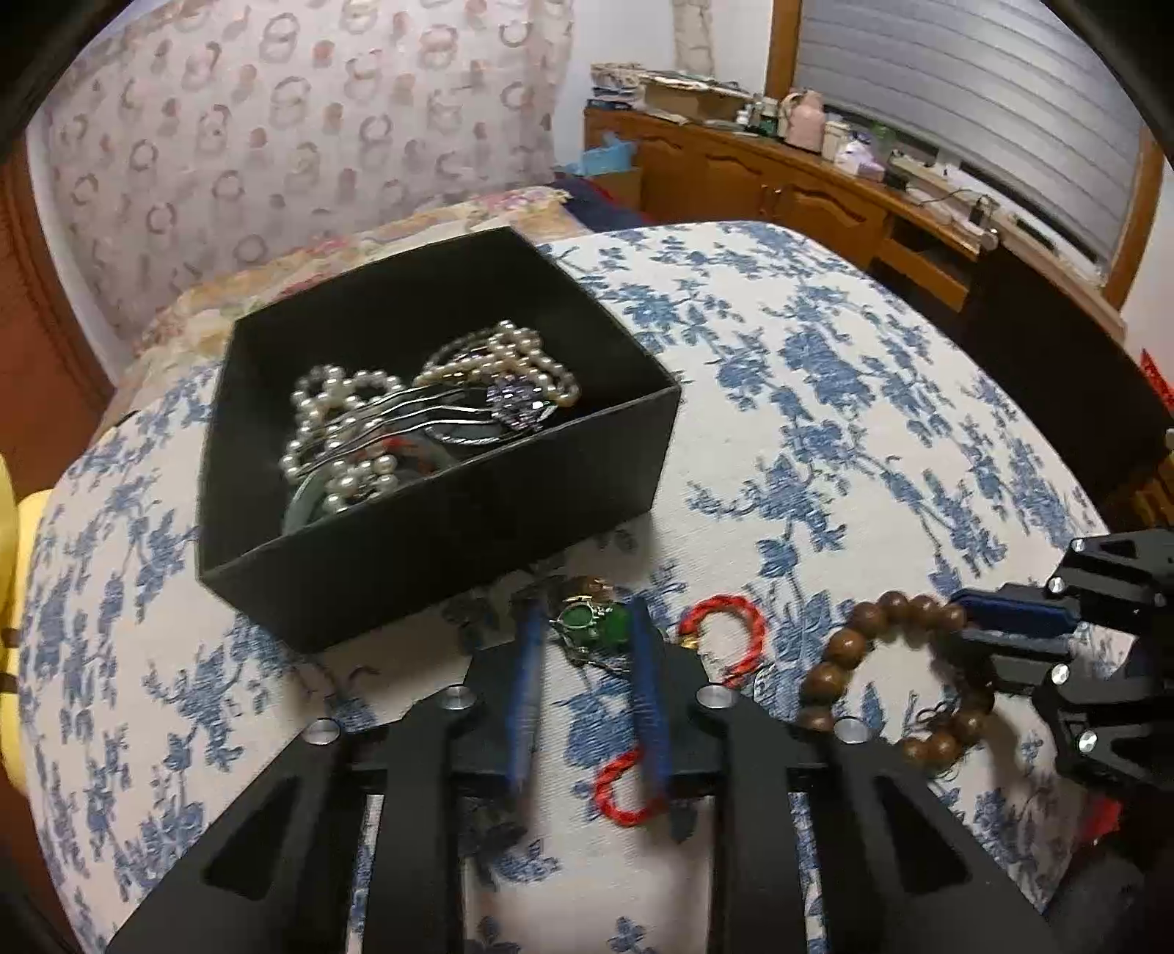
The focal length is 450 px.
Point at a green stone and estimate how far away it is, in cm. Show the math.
Pixel: (613, 627)
Endpoints: (613, 604), (613, 651)
Apparent size = 651 − 604 = 47 px
True size ≈ 1.4 cm
Distance from the camera = focal length × true size / apparent size = 450 × 1.4 / 47 = 13.4 cm
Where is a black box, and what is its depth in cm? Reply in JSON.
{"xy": [507, 508], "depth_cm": 11.2}
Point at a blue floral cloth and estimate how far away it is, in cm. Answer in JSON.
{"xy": [845, 459], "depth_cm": 17.5}
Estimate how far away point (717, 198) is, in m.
1.281
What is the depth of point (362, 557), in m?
0.097
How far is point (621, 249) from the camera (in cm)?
27.9
